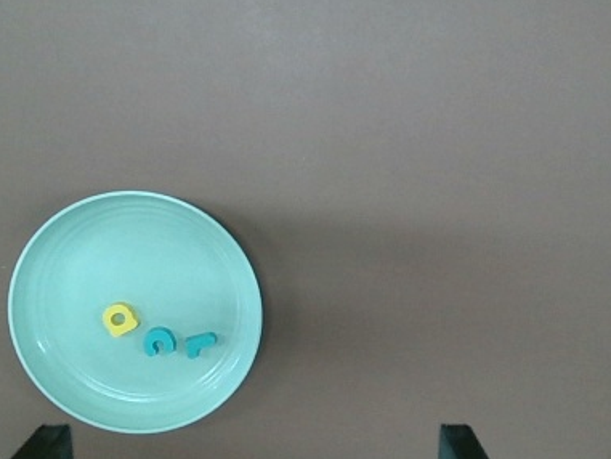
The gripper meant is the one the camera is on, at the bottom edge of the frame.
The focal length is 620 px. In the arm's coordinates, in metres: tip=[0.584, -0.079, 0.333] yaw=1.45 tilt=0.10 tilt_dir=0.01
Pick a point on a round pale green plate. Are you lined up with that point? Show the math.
Round pale green plate: at (151, 252)
Going straight down, the gripper lands at: (278, 202)
Offset right in the picture: about -0.102 m
Offset up in the picture: about -0.037 m
Picture right, in the arm's axes = (cos(yaw), sin(yaw)) = (cos(1.45), sin(1.45)) = (0.121, 0.993)
Picture up, in the arm's axes = (-sin(yaw), cos(yaw)) = (-0.993, 0.121)
Move = offset right * picture right + offset up * picture up = -0.102 * (0.121, 0.993) + (-0.037) * (-0.993, 0.121) = (0.024, -0.106) m
Target = tip + move = (0.584, -0.079) + (0.024, -0.106) = (0.608, -0.185) m
Distance to move = sqrt(0.024^2 + (-0.106)^2) = 0.109 m
Lined up (within 0.02 m)? 0.109 >= 0.02, so no
